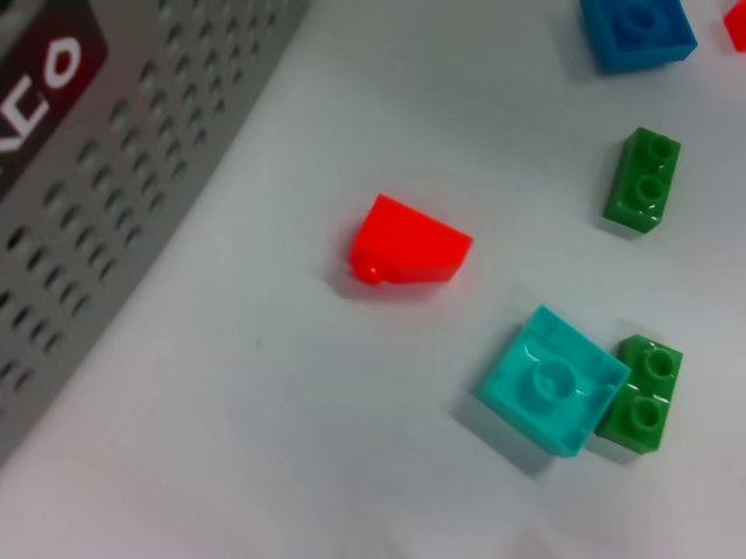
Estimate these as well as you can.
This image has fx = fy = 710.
Q1. How wide is the green block seen at (635, 204) from the gripper's point of view?
A1. 0.017 metres

Q2. What does the red block seen at (402, 247) measure lengthwise?
A. 0.031 metres B. 0.014 metres C. 0.066 metres D. 0.007 metres
A2. A

Q3. the depth at the red block seen at (402, 247)?
A. 0.313 metres B. 0.207 metres C. 0.137 metres
A3. B

